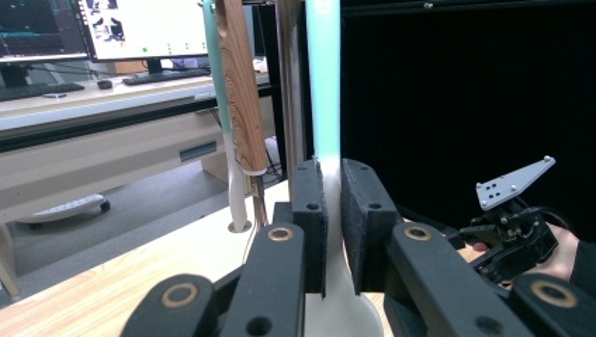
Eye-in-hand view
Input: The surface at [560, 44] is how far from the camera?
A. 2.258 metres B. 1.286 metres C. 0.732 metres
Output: C
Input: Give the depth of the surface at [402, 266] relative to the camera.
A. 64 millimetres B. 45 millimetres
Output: A
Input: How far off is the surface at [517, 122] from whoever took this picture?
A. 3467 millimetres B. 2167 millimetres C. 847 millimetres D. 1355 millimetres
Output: C
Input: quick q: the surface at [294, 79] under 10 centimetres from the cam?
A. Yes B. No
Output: B
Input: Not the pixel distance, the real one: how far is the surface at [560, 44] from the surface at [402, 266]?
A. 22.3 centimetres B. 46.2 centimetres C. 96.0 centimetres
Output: C
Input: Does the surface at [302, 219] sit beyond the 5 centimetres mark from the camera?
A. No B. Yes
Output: B
